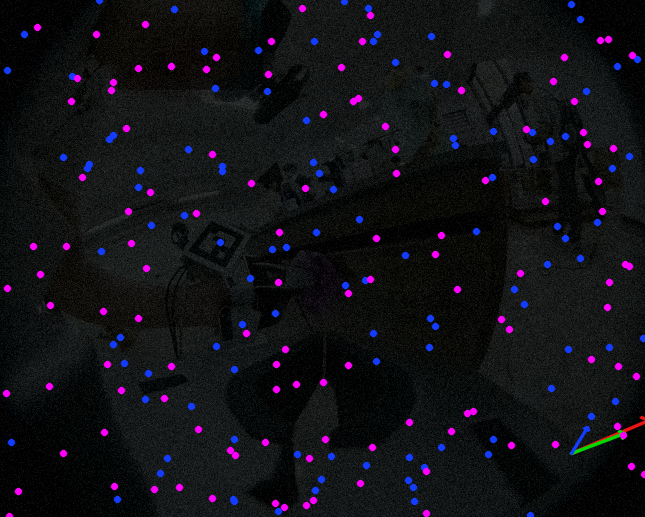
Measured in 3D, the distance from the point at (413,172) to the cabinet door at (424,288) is 0.15 m.
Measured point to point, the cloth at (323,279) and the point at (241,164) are 4.61 m apart.
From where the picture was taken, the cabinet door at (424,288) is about 0.18 m away.
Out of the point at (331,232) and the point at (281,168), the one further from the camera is the point at (281,168).
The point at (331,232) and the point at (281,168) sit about 4.37 m from each other.
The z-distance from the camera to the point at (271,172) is 3.97 m.
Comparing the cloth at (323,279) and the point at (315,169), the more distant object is the point at (315,169).
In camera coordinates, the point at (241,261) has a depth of 0.17 m.
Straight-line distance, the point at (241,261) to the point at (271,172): 4.76 m.
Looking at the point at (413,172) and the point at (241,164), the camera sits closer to the point at (413,172).
